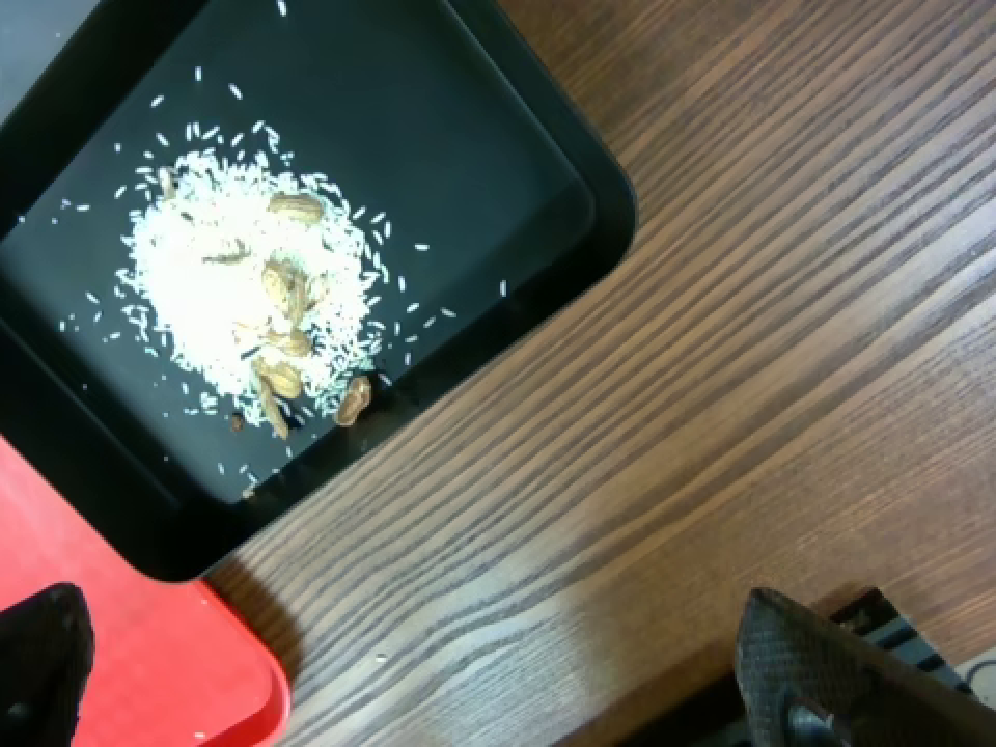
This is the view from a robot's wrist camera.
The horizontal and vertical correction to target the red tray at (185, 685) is 13.1cm left and 25.1cm down.
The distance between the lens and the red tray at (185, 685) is 38.2cm.
